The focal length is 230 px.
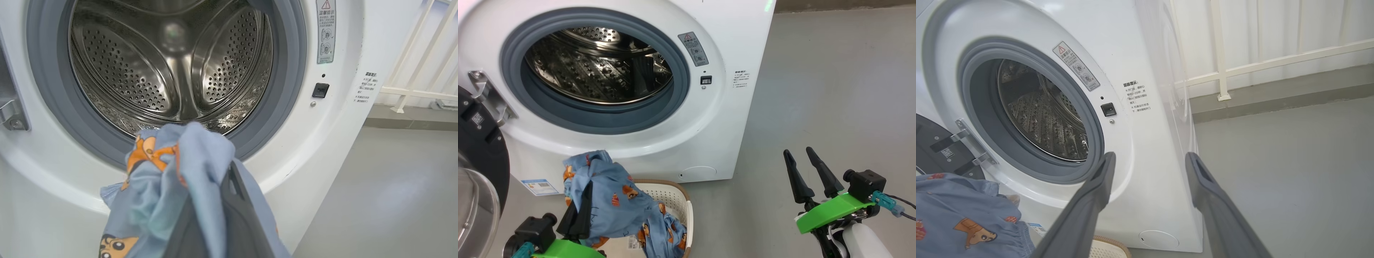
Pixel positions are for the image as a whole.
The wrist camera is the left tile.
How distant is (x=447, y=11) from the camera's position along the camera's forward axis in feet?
3.778

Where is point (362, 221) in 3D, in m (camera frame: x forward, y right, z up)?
(0.710, 0.419, -0.291)

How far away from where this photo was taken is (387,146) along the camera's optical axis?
1.144 m

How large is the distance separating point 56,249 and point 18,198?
0.131 m

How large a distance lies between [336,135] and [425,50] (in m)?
1.466

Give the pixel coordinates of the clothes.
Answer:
[169,177]

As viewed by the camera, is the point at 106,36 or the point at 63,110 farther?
the point at 106,36

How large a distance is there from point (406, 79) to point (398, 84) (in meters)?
0.059

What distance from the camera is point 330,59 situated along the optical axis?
306 millimetres

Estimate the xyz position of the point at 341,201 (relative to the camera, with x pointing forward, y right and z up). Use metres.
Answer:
(0.770, 0.383, -0.248)

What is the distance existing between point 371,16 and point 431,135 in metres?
1.507

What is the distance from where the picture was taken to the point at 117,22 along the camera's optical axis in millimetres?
499

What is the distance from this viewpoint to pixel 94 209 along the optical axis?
1.122ft

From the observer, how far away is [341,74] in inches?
12.62

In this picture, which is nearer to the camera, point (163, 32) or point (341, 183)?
point (163, 32)

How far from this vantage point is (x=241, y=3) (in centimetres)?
52.8

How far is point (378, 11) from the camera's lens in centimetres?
26.5

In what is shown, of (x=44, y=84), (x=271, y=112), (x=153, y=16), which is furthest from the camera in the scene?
(x=153, y=16)
